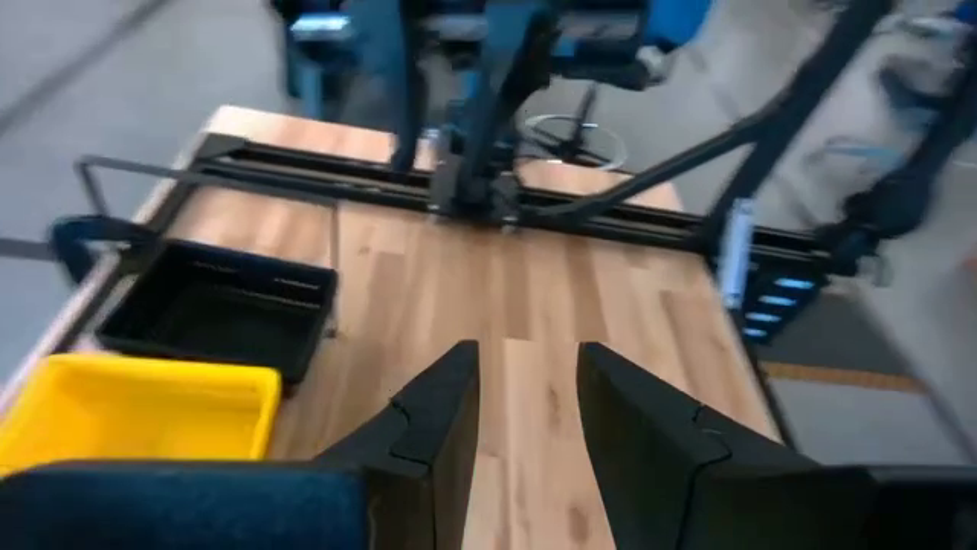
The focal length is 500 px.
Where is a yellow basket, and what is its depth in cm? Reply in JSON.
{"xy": [107, 405], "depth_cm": 36.7}
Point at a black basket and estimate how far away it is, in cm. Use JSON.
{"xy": [222, 306], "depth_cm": 46.7}
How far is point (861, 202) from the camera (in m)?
0.749
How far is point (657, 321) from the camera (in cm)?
65.1
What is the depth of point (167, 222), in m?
0.584
